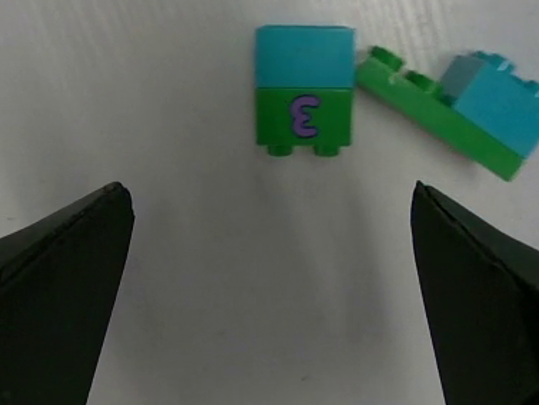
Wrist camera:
### Starting at the green lego near [409, 90] and applying the offset to the cyan brick near [295, 55] twice, on which side of the cyan brick near [295, 55] do you land, left or right?
left

### Would panning the wrist camera slightly right bring the green lego near [409, 90] nearer the image centre?
yes

